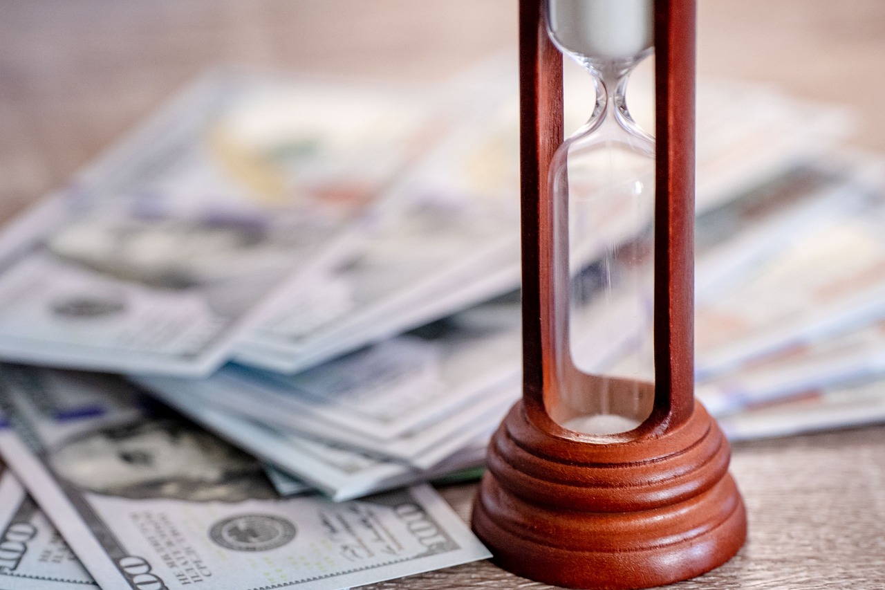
Operator: What's the camera's distance to the hundred dollar bill at (494, 183)? In meters, please.
Robot: 0.403 m
Operator: Longest visible extent of the hundred dollar bill at (494, 183)? In meters, please.
Robot: 0.149 m
Operator: Report the longest visible dimension of the wooden hourglass base at (608, 505). In meters, please.
Robot: 0.040 m
